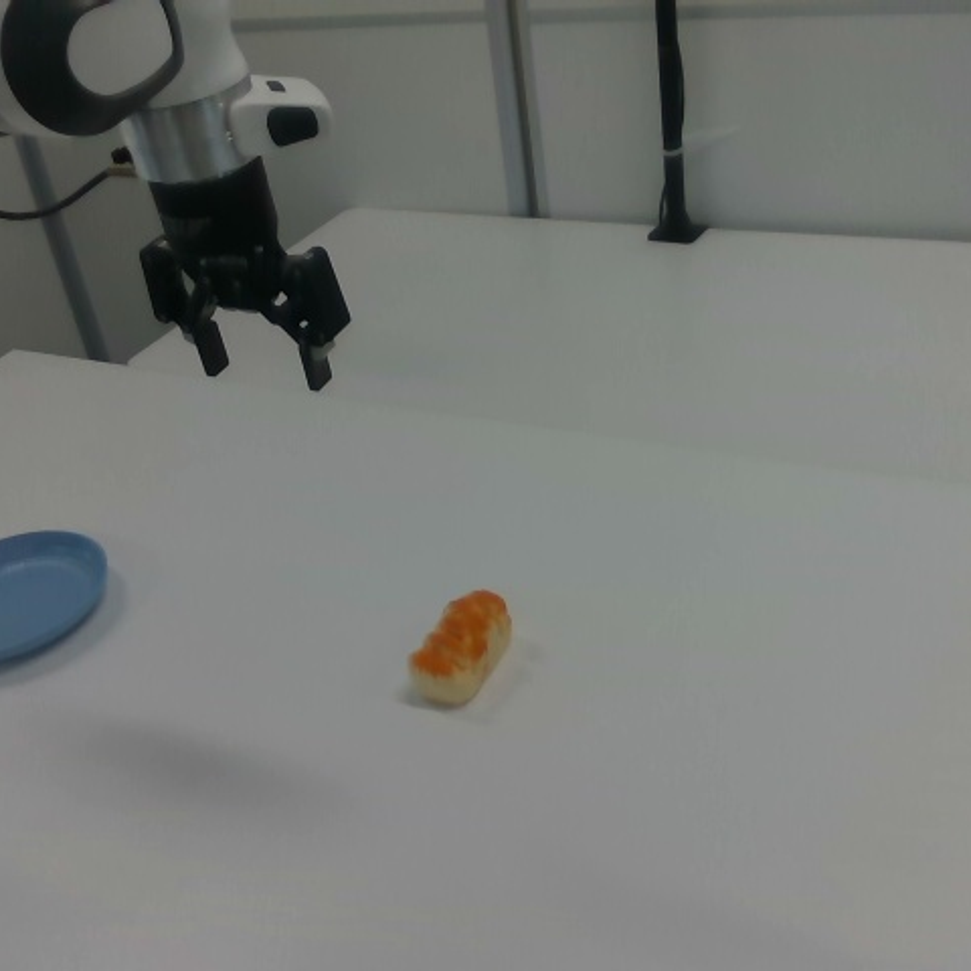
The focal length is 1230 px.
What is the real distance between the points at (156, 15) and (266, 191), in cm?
14.9
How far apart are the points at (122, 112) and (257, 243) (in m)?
0.14
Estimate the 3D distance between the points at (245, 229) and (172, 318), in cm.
12.4
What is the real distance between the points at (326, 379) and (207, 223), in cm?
13.9
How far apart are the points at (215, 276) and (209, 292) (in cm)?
1.2
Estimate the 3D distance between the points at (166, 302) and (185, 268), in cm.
3.9
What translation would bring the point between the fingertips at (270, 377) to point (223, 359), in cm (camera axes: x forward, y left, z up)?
1.9, 3.8, 1.5
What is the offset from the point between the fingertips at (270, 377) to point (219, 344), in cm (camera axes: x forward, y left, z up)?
1.2, 4.0, 2.5
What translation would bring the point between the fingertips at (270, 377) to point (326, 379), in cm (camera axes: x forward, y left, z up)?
-3.1, -4.6, -0.4
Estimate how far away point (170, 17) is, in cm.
69.4
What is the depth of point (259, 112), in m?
0.76
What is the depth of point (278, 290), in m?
0.84
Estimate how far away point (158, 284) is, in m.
0.87
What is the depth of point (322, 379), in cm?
86.6
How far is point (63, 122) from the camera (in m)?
0.67
